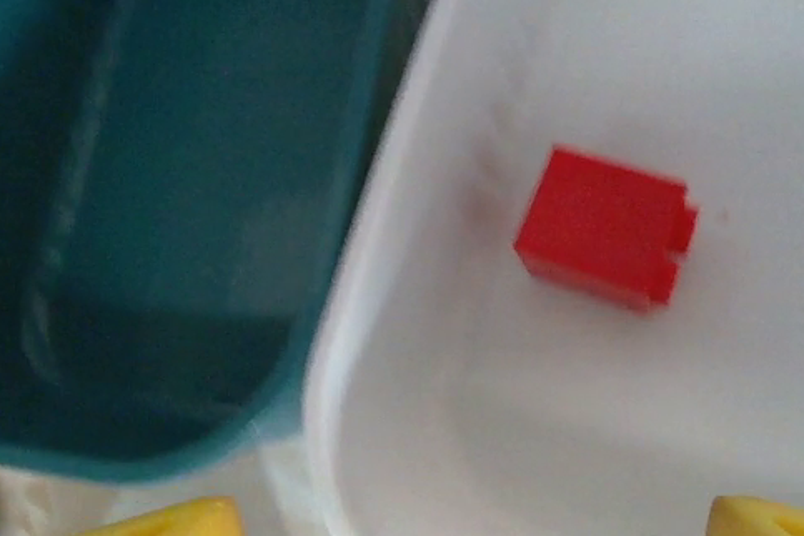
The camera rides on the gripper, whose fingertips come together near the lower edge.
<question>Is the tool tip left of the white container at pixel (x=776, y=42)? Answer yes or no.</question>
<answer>Yes.</answer>
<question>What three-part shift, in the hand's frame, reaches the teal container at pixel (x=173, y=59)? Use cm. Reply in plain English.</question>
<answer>In the tool frame, the teal container at pixel (x=173, y=59) is offset from the fingertips by 11.9 centimetres to the left, 4.0 centimetres up and 20.7 centimetres forward.</answer>
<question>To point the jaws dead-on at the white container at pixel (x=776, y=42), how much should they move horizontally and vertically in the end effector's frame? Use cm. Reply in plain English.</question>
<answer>The alignment correction needed for the white container at pixel (x=776, y=42) in the tool frame is 9.7 centimetres to the right and 5.2 centimetres up.</answer>
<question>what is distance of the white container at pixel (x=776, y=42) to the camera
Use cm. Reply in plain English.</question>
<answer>Measured from the camera, the white container at pixel (x=776, y=42) is 20.6 centimetres away.</answer>
